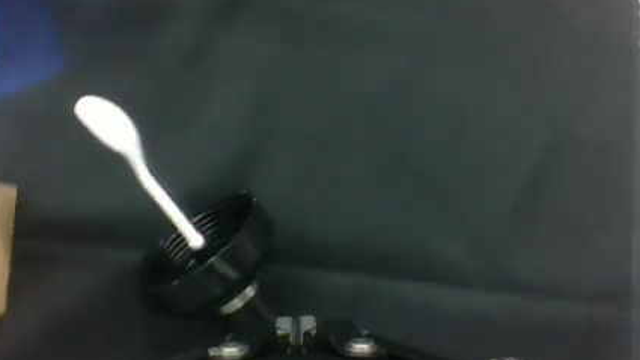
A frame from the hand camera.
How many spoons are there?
There is one spoon.
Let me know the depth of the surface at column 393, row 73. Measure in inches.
13.9 inches.
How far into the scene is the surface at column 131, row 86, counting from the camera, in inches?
13.4 inches.
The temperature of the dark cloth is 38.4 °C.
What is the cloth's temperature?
38.4 °C
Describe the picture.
A white spoon rests with its handle end in a round, ridged black object on a dark cloth, with gripper parts at the bottom edge and bits of blue and tan at the left.
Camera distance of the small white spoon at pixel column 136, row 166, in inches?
11.2 inches.
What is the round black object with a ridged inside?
It looks like a black plastic cup-shaped or funnel-like part with threads inside.
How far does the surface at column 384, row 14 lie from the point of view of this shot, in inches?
13.9 inches.
